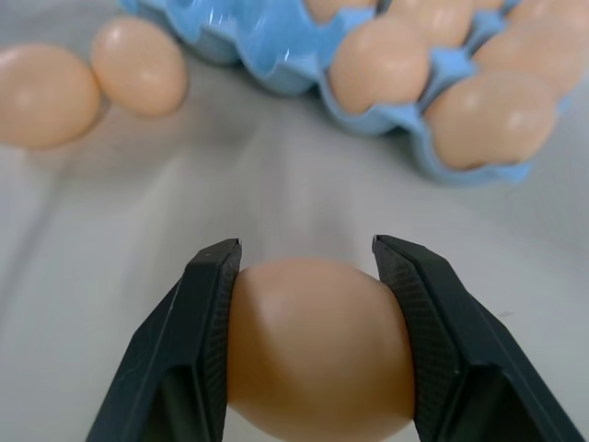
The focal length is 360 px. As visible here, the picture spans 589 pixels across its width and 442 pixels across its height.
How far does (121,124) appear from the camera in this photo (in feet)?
0.585

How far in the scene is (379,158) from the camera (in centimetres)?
17.1

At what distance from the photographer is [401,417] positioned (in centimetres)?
7.2

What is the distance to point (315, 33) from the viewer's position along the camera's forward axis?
0.600ft

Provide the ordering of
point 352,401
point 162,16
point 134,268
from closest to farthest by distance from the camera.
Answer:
point 352,401 < point 134,268 < point 162,16

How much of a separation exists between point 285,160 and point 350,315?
0.105 meters

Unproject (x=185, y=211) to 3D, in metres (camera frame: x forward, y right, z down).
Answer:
(0.150, -0.043, -0.004)

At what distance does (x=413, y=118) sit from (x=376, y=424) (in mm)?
114

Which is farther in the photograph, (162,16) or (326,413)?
(162,16)

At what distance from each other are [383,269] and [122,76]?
0.455 feet

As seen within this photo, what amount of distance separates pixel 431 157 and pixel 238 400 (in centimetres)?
12.0

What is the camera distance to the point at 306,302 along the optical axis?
0.252ft

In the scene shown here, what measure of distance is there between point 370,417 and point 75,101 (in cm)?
16.2

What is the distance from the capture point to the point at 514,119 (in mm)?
134

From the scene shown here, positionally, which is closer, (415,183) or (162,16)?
(415,183)

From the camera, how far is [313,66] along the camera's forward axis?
0.156m

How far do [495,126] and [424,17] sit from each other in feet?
0.239

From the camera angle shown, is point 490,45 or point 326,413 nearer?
point 326,413

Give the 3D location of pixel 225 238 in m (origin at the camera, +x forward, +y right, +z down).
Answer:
(0.142, -0.025, 0.007)

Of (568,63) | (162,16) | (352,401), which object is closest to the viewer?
(352,401)

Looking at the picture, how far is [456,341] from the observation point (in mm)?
60

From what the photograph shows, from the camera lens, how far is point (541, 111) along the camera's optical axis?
133 millimetres

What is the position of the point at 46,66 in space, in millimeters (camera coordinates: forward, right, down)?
(146, -98, -63)
